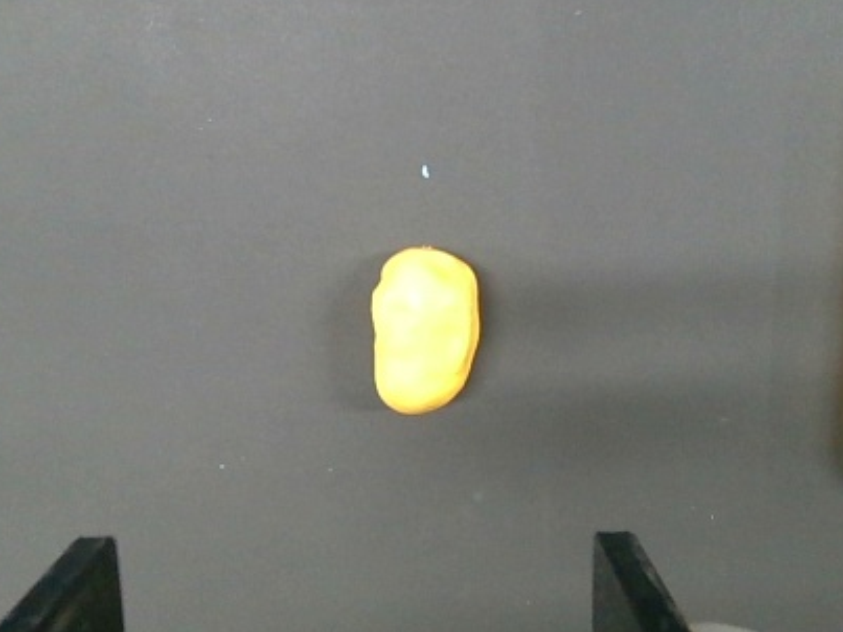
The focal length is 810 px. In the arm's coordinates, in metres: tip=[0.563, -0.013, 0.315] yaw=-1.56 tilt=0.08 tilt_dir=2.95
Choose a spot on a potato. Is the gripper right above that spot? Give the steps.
Potato: at (423, 329)
Going straight down, the gripper lands at: (398, 315)
Error right in the image ≈ 0.012 m
Error up in the image ≈ -0.008 m
Image right, in the arm's axes = (cos(yaw), sin(yaw)) = (cos(-1.56), sin(-1.56)) = (0.011, -1.000)
Image up, in the arm's axes = (-sin(yaw), cos(yaw)) = (1.000, 0.011)
Move = error right × image right + error up × image up = 0.012 × (0.011, -1.000) + (-0.008) × (1.000, 0.011) = (-0.008, -0.012) m
Target = tip + move = (0.563, -0.013) + (-0.008, -0.012) = (0.555, -0.025) m
Distance to move = √((-0.008)² + (-0.012)²) = 0.014 m
Lined up (within 0.02 m)? 0.014 < 0.02, so yes
